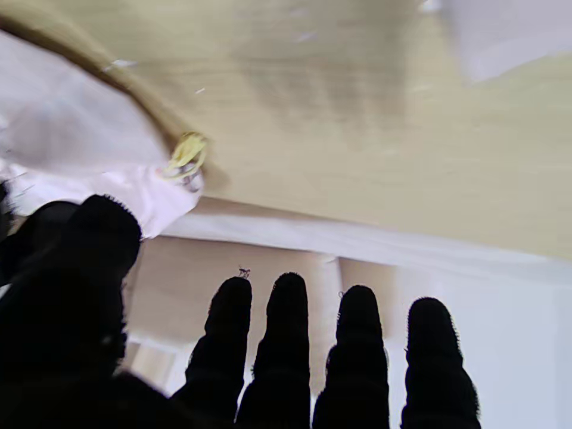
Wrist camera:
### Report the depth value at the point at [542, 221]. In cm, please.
37 cm

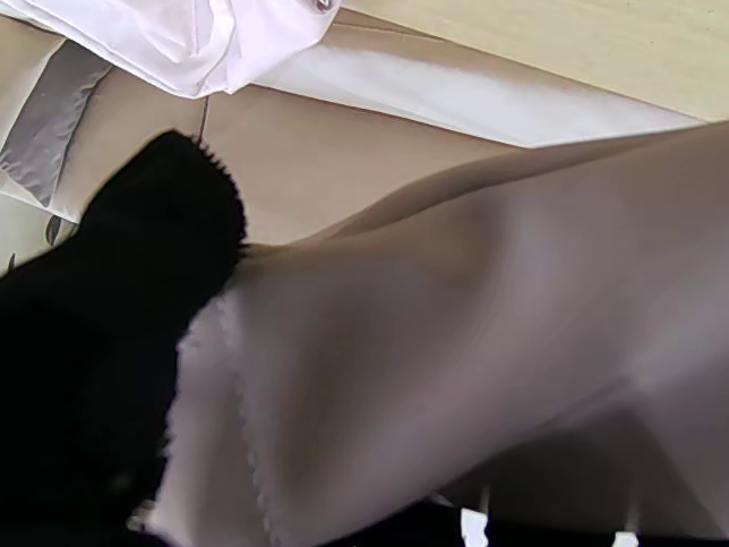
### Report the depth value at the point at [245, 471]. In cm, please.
10 cm

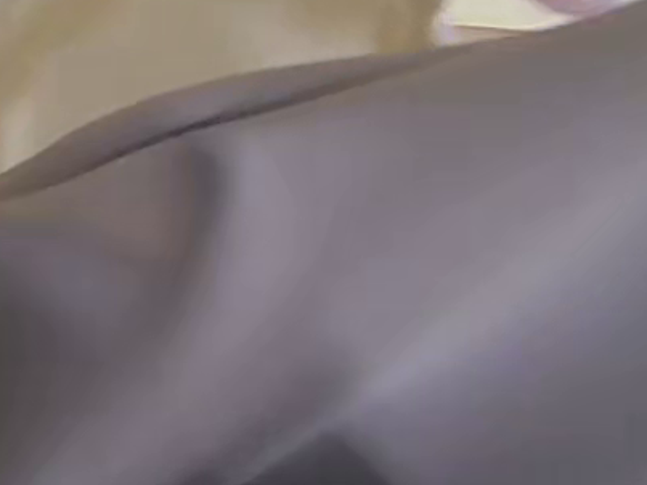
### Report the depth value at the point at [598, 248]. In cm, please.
10 cm

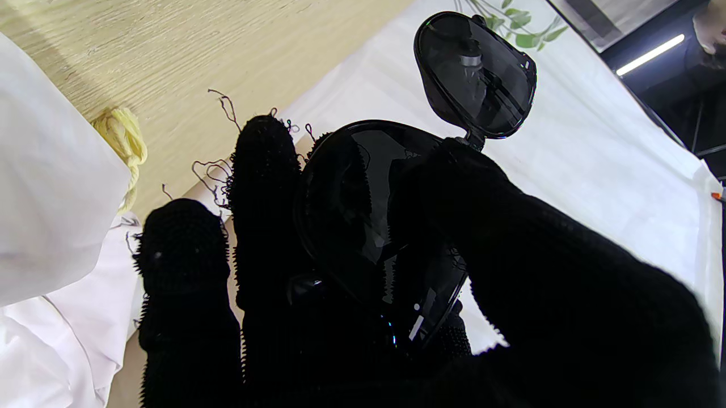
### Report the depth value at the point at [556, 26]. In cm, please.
92 cm

